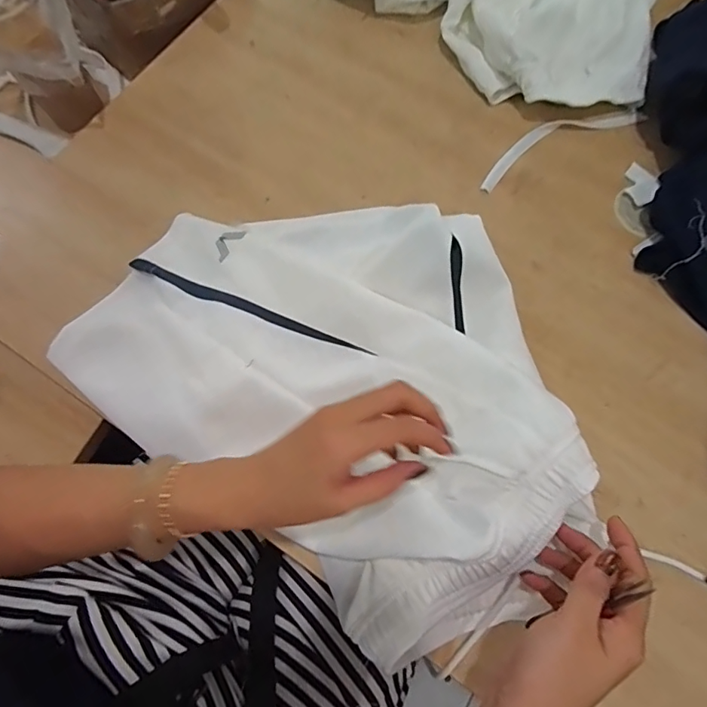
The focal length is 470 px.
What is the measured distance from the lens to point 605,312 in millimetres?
475

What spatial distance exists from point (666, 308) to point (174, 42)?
658mm

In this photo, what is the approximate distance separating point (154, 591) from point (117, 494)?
0.181 meters

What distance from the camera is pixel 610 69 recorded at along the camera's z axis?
1.762 ft

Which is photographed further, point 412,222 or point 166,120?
point 166,120

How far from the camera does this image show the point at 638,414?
1.453ft

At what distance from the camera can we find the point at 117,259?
1.665 feet

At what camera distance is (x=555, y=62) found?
53.8 cm

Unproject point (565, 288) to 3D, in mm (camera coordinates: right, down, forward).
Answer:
(220, -67, 482)

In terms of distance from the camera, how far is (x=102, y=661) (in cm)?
35.6

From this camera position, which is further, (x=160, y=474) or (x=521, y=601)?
(x=521, y=601)

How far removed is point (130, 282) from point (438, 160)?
361 mm

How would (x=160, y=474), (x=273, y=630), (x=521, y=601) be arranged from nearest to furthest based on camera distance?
(x=160, y=474), (x=521, y=601), (x=273, y=630)

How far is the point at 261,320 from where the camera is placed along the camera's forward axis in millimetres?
451

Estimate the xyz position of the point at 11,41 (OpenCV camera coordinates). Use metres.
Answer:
(-0.343, -0.312, 0.466)

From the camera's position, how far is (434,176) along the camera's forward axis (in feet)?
1.744

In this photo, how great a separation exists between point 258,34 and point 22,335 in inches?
18.29

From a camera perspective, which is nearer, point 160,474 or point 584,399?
point 160,474

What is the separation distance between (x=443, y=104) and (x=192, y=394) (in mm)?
441

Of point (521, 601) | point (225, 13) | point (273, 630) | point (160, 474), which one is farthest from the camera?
point (225, 13)

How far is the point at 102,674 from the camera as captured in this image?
1.148 feet

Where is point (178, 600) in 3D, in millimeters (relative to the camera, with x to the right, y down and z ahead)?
(-165, 232, 437)

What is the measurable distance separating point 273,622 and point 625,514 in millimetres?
336
